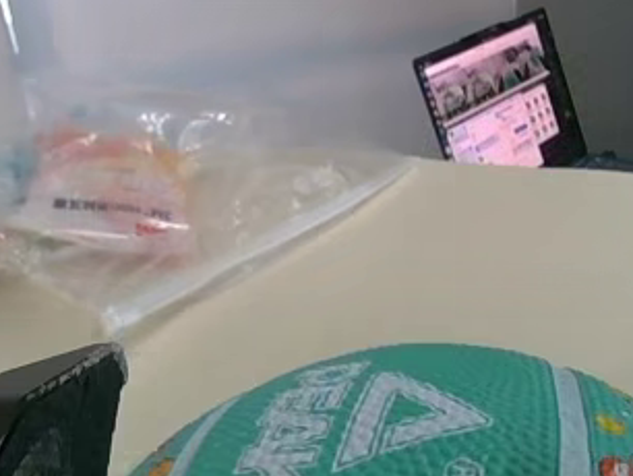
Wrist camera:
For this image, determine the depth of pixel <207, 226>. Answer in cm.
About 53.5 centimeters.
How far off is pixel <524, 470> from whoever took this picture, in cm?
About 12.0 centimeters.
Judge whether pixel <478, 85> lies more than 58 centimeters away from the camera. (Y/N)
Y.
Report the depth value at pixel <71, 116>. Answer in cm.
About 69.4 centimeters.
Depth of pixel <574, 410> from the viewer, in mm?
About 135 millimeters.
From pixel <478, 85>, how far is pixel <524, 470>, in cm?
About 106.1 centimeters.
